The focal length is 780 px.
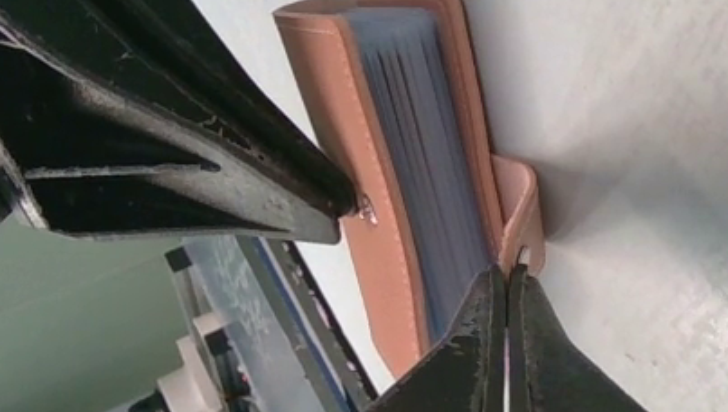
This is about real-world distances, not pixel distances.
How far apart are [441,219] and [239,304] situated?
56.2cm

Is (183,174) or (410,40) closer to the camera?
(410,40)

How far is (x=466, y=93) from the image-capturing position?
7.15 inches

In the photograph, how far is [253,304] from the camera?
652 mm

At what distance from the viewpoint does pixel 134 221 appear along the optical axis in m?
0.232

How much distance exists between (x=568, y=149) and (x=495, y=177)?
1.30 inches

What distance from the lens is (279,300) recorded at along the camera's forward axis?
0.527 metres

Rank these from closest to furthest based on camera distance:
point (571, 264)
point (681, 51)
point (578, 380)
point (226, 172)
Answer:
point (578, 380), point (681, 51), point (571, 264), point (226, 172)

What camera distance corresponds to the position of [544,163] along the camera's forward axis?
169mm

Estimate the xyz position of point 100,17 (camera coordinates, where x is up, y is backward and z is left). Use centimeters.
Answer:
(4.4, -19.6, 6.0)

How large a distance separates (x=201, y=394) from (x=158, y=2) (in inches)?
41.77

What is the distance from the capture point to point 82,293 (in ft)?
6.522

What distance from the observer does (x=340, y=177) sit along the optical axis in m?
0.211

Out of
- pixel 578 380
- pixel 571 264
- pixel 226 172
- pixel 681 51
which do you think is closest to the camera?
pixel 578 380

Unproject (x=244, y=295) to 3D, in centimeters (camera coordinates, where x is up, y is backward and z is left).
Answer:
(-7.3, -67.0, 9.3)

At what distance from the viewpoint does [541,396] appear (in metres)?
0.085

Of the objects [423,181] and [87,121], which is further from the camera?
[87,121]

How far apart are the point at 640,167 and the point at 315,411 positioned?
0.474m

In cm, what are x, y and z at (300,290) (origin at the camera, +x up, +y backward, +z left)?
(-4.9, -47.0, 3.4)

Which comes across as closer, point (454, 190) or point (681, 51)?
point (681, 51)

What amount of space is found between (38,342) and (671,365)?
81.49 inches

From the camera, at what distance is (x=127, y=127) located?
0.213 meters

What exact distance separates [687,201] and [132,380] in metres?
2.213
